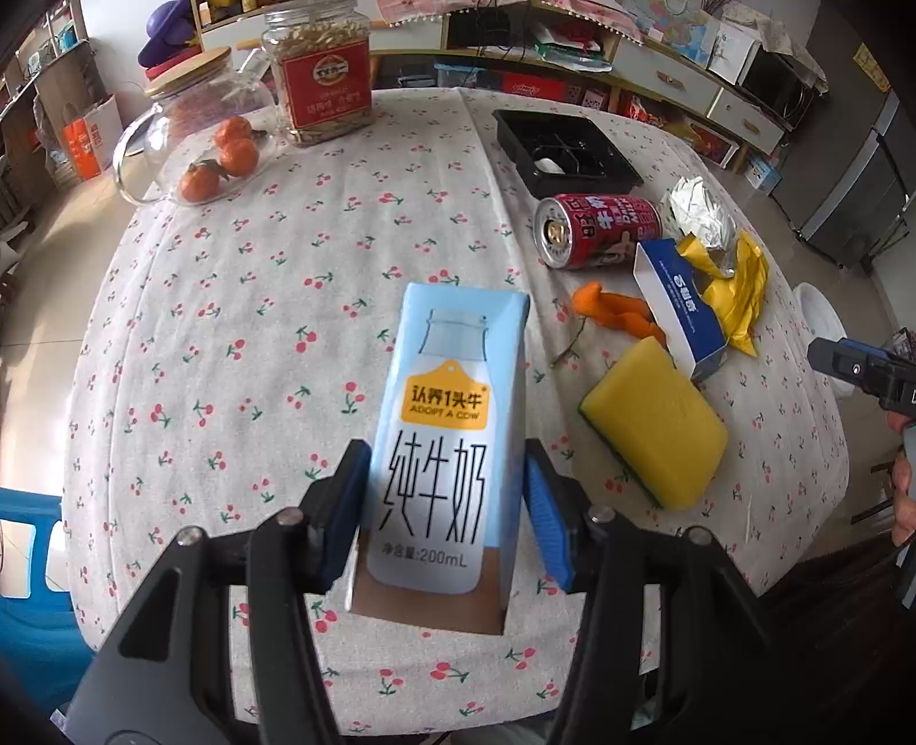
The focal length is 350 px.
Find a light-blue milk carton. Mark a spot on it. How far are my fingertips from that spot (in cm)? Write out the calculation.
Where the fingertips would meet: at (442, 451), depth ≈ 13.1 cm
Light-blue milk carton: at (447, 435), depth ≈ 10.1 cm
Forward = object depth - fingertip depth = 10.1 - 13.1 = -3.0 cm
Right of the fingertips ≈ 0.2 cm
Down from the fingertips ≈ -1.3 cm
Distance = √(forward² + right² + down²) = √((-3.0)² + 0.2² + (-1.3)²) = 3.3 cm
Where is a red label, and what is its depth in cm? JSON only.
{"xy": [321, 75], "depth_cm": 21.7}
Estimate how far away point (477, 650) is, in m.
0.13
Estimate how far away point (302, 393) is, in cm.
17.8
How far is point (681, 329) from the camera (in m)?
0.19
